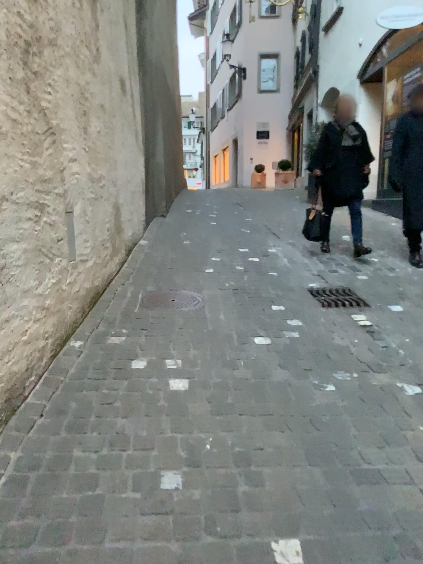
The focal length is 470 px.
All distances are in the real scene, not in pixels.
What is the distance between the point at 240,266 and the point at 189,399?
96.7 inches

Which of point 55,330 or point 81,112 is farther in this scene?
point 81,112

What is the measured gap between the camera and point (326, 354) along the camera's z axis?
267cm

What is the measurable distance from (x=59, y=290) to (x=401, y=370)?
1891 millimetres

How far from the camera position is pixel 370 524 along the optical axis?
1474mm

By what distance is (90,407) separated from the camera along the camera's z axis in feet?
6.74

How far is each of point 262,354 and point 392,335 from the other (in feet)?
3.05

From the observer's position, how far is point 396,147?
4535mm

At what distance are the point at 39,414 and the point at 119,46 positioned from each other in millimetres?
3975

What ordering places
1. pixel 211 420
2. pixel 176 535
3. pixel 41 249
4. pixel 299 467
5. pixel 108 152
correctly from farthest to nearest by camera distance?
pixel 108 152 > pixel 41 249 > pixel 211 420 > pixel 299 467 > pixel 176 535

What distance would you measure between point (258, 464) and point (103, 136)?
9.50ft

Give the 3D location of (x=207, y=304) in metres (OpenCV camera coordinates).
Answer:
(-0.03, 0.21, 3.44)

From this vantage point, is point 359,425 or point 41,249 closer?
point 359,425

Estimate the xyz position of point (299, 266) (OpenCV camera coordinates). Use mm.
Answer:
(869, -90, 4559)

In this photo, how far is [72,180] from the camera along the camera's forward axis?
2818 mm

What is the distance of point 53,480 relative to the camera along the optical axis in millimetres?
1604

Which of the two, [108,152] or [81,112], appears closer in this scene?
[81,112]

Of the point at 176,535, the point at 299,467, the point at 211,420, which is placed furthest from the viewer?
the point at 211,420

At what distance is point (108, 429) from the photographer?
1.90m

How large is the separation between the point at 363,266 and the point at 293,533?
11.5ft

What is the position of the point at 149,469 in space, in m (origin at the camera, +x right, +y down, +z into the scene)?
(-0.22, 0.70, 1.68)

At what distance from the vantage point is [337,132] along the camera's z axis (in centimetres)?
484

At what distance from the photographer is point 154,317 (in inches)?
124
